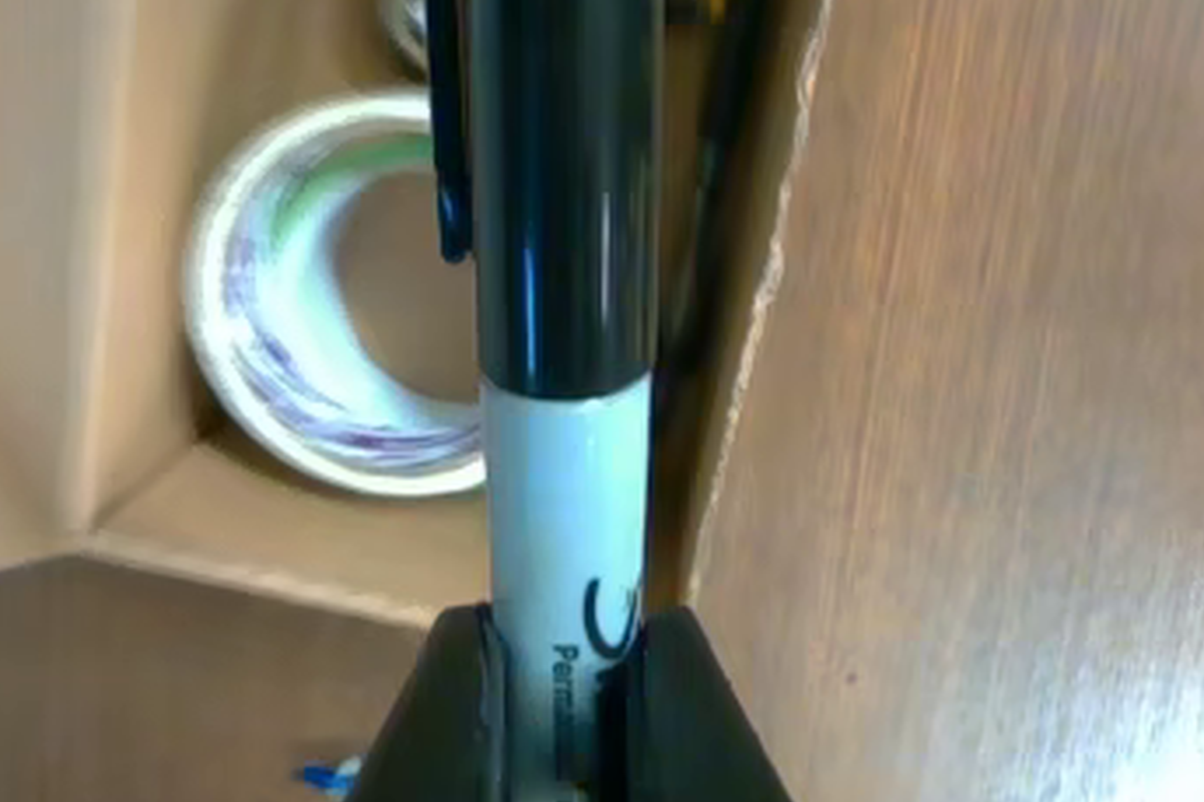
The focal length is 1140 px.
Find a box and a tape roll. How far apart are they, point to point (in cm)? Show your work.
Box: pixel (131, 50), depth ≈ 22.6 cm
Tape roll: pixel (253, 334), depth ≈ 26.6 cm
Offset across the image ≈ 6.0 cm
Depth offset = 26.6 - 22.6 = 4.0 cm
Straight-line distance = √(offset across the image² + depth offset²) = √(6.0² + 4.0²) = 7.2 cm
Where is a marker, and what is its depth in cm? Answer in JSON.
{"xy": [540, 89], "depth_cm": 7.2}
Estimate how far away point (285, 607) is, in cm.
35.4
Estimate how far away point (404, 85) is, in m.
0.315
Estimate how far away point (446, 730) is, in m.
0.071
